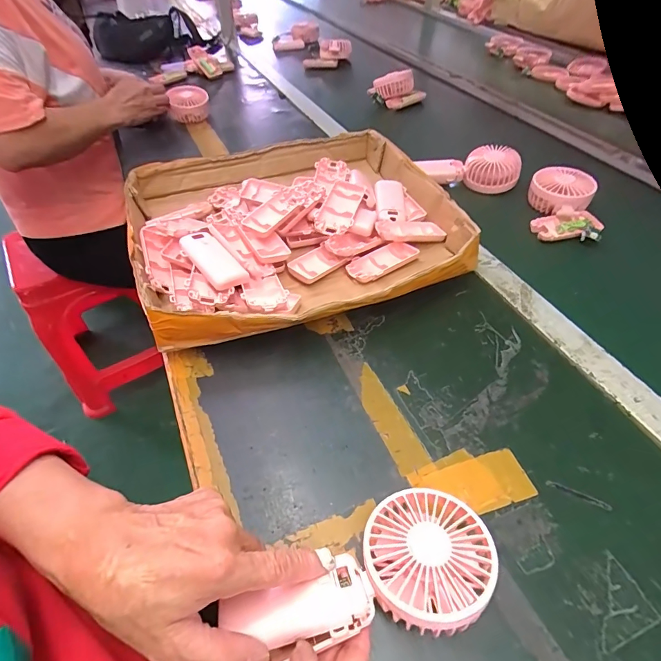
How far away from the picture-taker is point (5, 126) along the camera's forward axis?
0.534 m

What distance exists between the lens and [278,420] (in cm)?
38.9

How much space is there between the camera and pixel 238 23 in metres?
1.120

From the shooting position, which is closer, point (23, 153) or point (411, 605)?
point (411, 605)

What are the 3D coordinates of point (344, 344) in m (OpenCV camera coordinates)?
(0.016, 0.016, 0.447)

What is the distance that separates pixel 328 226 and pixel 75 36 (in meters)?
0.708

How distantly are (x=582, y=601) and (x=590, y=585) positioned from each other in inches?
0.56

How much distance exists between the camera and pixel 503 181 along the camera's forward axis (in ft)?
2.034

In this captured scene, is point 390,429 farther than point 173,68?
No

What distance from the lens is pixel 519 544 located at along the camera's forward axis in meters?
0.314

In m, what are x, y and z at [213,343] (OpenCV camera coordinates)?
(-0.126, 0.014, 0.423)

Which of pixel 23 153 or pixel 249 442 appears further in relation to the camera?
pixel 23 153

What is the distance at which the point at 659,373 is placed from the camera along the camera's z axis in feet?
1.541

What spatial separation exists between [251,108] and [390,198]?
0.478m

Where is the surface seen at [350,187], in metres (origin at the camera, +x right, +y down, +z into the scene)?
(0.026, -0.192, 0.530)

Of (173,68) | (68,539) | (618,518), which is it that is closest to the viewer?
(68,539)

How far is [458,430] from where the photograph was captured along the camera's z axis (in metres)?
0.379

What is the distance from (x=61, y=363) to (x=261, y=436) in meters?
0.962

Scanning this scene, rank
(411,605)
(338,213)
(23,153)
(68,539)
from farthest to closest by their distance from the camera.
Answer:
(23,153)
(338,213)
(411,605)
(68,539)

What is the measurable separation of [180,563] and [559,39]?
1402 mm

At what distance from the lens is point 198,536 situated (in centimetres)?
23.0

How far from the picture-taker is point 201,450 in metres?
0.368

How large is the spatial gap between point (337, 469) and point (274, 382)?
0.115 metres
